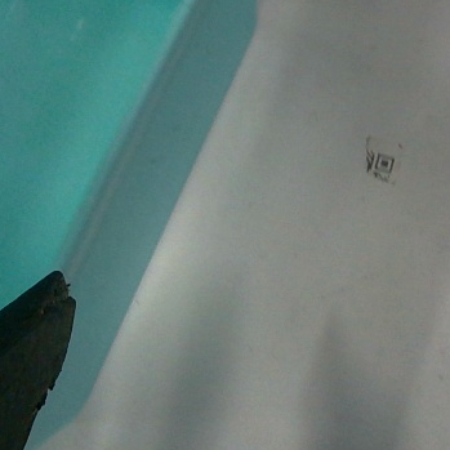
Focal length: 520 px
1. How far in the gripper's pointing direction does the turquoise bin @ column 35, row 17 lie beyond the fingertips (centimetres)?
roughly 21.5 centimetres
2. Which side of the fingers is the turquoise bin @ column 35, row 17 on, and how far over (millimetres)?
left 126 millimetres
